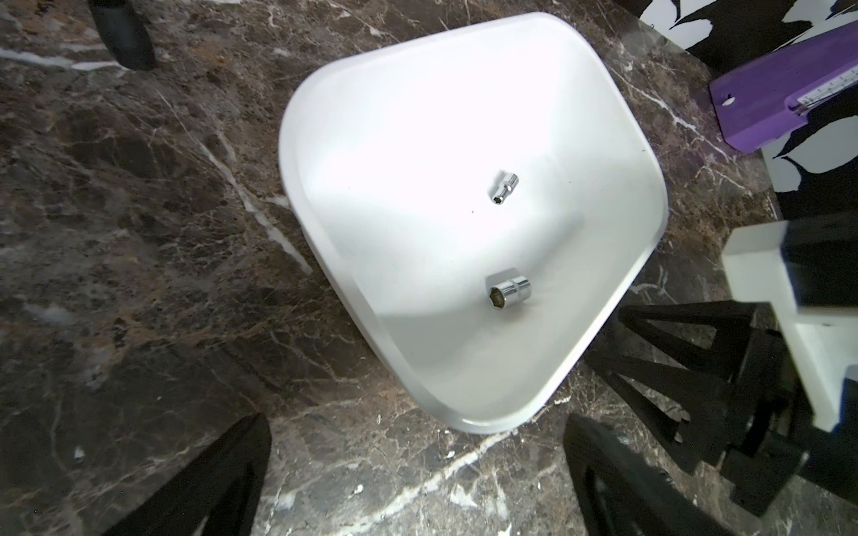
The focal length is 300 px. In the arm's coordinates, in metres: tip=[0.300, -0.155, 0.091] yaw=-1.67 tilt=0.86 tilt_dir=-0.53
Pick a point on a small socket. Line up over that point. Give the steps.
Small socket: at (502, 186)
Where the gripper would land: (358, 399)
Error right in the picture ≈ 0.101 m
Error up in the picture ≈ 0.138 m
Picture right, in the arm's axes = (cos(yaw), sin(yaw)) = (cos(-1.67), sin(-1.67)) = (-0.099, -0.995)
Picture up, in the arm's axes = (-sin(yaw), cos(yaw)) = (0.995, -0.099)
Move = error right × picture right + error up × picture up = 0.101 × (-0.099, -0.995) + 0.138 × (0.995, -0.099) = (0.127, -0.114) m
New position = tip + move = (0.300, -0.155) + (0.127, -0.114) = (0.427, -0.269) m
Length of the move = √(0.127² + (-0.114)²) = 0.171 m
Already lined up (within 0.02 m)? 0.171 ≥ 0.02, so no
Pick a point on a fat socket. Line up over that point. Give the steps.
Fat socket: at (507, 294)
Where the gripper would land: (358, 399)
Error right in the picture ≈ 0.088 m
Error up in the picture ≈ 0.057 m
Picture right, in the arm's axes = (cos(yaw), sin(yaw)) = (cos(-1.67), sin(-1.67)) = (-0.099, -0.995)
Picture up, in the arm's axes = (-sin(yaw), cos(yaw)) = (0.995, -0.099)
Move = error right × picture right + error up × picture up = 0.088 × (-0.099, -0.995) + 0.057 × (0.995, -0.099) = (0.048, -0.093) m
New position = tip + move = (0.300, -0.155) + (0.048, -0.093) = (0.348, -0.248) m
Length of the move = √(0.048² + (-0.093)²) = 0.105 m
Already lined up (within 0.02 m)? 0.105 ≥ 0.02, so no
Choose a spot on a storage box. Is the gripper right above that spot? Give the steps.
Storage box: at (418, 115)
Where the gripper would land: (358, 399)
Error right in the picture ≈ 0.021 m
Error up in the picture ≈ 0.159 m
Picture right, in the arm's axes = (cos(yaw), sin(yaw)) = (cos(-1.67), sin(-1.67)) = (-0.099, -0.995)
Picture up, in the arm's axes = (-sin(yaw), cos(yaw)) = (0.995, -0.099)
Move = error right × picture right + error up × picture up = 0.021 × (-0.099, -0.995) + 0.159 × (0.995, -0.099) = (0.156, -0.037) m
New position = tip + move = (0.300, -0.155) + (0.156, -0.037) = (0.456, -0.192) m
Length of the move = √(0.156² + (-0.037)²) = 0.160 m
Lined up (within 0.02 m)? 0.160 ≥ 0.02, so no
